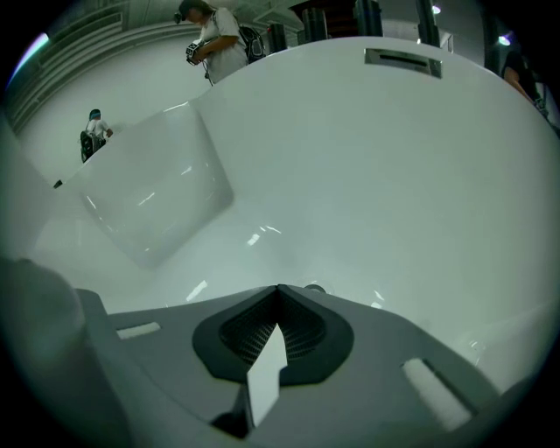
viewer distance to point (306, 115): 196 mm
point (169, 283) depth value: 414 mm
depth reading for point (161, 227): 443 mm
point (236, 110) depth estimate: 291 mm
